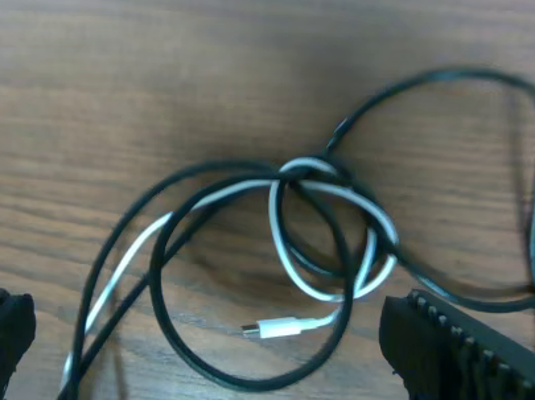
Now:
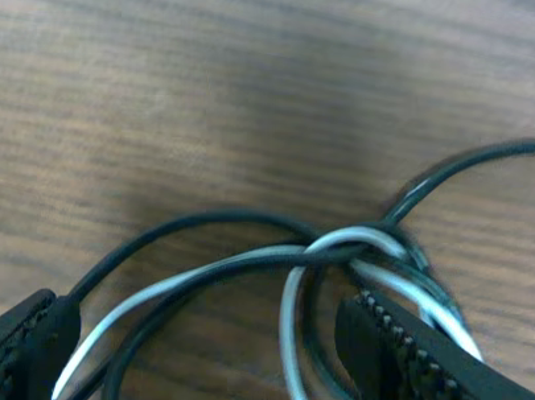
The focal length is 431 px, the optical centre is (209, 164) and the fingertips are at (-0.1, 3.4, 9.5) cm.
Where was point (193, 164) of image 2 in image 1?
[209, 112]
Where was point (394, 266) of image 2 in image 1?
[328, 178]
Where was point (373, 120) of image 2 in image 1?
[334, 71]
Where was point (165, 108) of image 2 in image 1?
[187, 78]
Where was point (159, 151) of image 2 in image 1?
[185, 106]
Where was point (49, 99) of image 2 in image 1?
[109, 81]
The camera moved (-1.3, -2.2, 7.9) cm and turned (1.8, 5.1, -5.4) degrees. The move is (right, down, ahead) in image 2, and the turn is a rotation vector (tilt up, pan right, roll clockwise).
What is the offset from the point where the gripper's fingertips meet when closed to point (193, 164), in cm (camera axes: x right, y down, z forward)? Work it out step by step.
Same point in image 1: (209, 112)
Lens distortion: small
Corrected for the turn = (209, 112) rotated by (-1.8, -5.1, 5.4) degrees = (175, 124)
Disparity in y = 124 − 164 = -40 px
Pixels from centre = 124 − 164 = -40 px
Depth = (focal length × move down − pixels from centre × move ahead) ÷ disparity = (431 × (-2.2) − (-40) × 7.9) ÷ (-40) = (-948.2 − (-316)) ÷ (-40) = -632.2 ÷ (-40) = 15.8 cm
Right of the camera = (x − centre x) × depth ÷ focal length = (193 − 209) × 15.8 ÷ 431 = -0.6 cm
Down from the camera = (y − centre y) × depth ÷ focal length = (164 − 164) × 15.8 ÷ 431 = 0.0 cm
Offset = (right, down, depth) − fingertips = (-0.6, 0.0, 15.8) − (-0.1, 3.4, 9.5) = (-0.5, -3.4, 6.3) cm
Would closing now pinch that exact spot? no
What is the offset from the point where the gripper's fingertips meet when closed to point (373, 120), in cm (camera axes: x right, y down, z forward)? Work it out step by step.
Same point in image 1: (334, 71)
Lens distortion: small
Corrected for the turn = (334, 71) rotated by (-1.8, -5.1, 5.4) degrees = (300, 97)
Disparity in x = 300 − 373 = -73 px
Pixels from centre = 300 − 209 = 91 px
Depth = (focal length × move right − pixels from centre × move ahead) ÷ disparity = (431 × (-1.3) − 91 × 7.9) ÷ (-73) = (-560.3 − 718.9) ÷ (-73) = -1279.2 ÷ (-73) = 17.5 cm
Right of the camera = (x − centre x) × depth ÷ focal length = (373 − 209) × 17.5 ÷ 431 = 6.7 cm
Down from the camera = (y − centre y) × depth ÷ focal length = (120 − 164) × 17.5 ÷ 431 = -1.8 cm
Offset = (right, down, depth) − fingertips = (6.7, -1.8, 17.5) − (-0.1, 3.4, 9.5) = (6.8, -5.2, 8.0) cm
Would closing now pinch that exact spot? no
